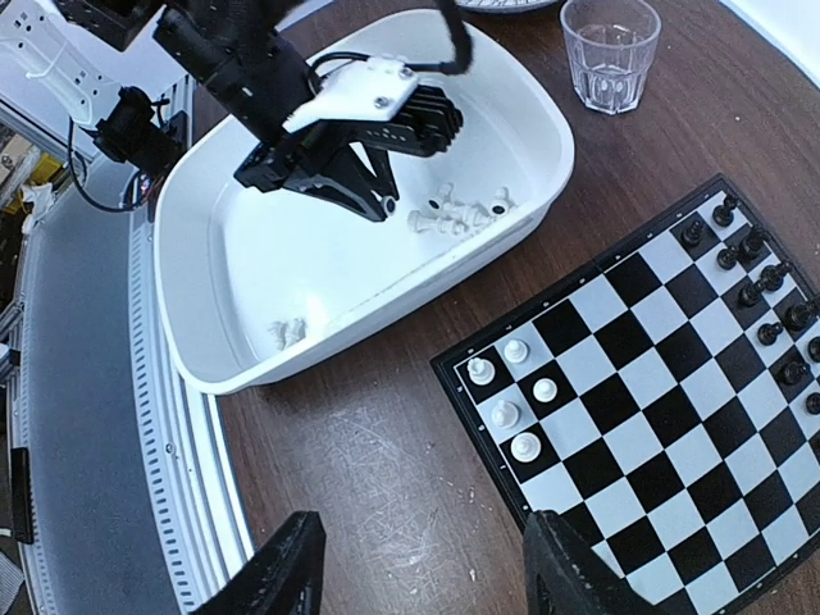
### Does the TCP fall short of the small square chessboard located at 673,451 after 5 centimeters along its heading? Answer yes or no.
yes

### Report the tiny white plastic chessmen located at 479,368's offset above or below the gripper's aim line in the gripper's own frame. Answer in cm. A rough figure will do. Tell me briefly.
The gripper should go 6 centimeters down.

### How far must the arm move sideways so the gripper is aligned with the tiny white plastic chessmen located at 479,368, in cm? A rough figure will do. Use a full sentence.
The arm's lateral step to align the jaws with the tiny white plastic chessmen located at 479,368 is 4 centimeters right.

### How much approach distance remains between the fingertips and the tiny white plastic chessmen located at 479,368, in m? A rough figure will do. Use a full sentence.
Measured along the approach axis, the fingertips are short of the tiny white plastic chessmen located at 479,368 by 0.17 meters.

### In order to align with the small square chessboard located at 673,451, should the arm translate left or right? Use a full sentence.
Aligning the TCP with the small square chessboard located at 673,451 requires a shift to the right.

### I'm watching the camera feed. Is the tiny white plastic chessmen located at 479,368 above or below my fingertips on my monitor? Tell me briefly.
The tiny white plastic chessmen located at 479,368 appears above the fingertips in the image.

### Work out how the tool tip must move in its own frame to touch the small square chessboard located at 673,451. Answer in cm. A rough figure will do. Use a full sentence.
It's 17 centimeters right, 10 centimeters down and 12 centimeters forward in the gripper's frame.

